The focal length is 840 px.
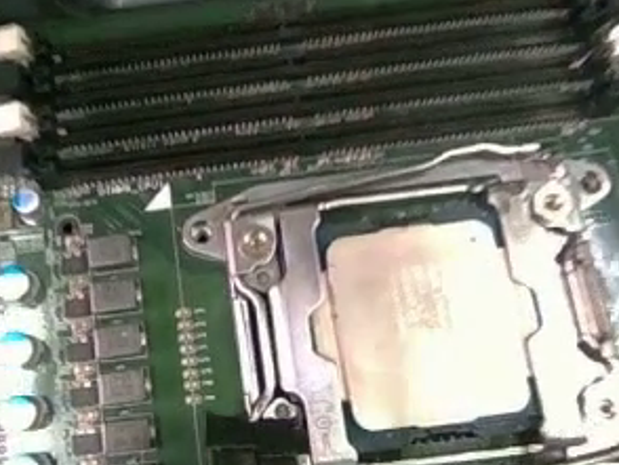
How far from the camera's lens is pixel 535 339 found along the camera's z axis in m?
0.20

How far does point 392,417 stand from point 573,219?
6.4cm

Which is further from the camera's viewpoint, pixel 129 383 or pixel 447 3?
pixel 447 3

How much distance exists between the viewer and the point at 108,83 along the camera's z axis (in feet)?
0.68

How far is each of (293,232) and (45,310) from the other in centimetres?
6.2

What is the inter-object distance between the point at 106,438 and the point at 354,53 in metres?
0.11

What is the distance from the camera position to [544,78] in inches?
8.49

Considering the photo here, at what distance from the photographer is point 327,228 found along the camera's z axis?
201 millimetres

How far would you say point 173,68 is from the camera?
0.21 metres

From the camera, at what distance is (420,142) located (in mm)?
211

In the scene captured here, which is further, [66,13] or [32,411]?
[66,13]

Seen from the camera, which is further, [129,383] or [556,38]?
[556,38]

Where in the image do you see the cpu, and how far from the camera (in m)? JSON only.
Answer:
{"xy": [436, 325], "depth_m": 0.195}

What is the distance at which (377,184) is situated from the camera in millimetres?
207

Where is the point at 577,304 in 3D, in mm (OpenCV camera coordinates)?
(60, 16, 200)

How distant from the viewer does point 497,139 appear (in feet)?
0.70

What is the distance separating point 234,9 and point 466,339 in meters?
0.10

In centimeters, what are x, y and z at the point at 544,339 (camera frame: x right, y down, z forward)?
(5.2, 2.3, 19.7)
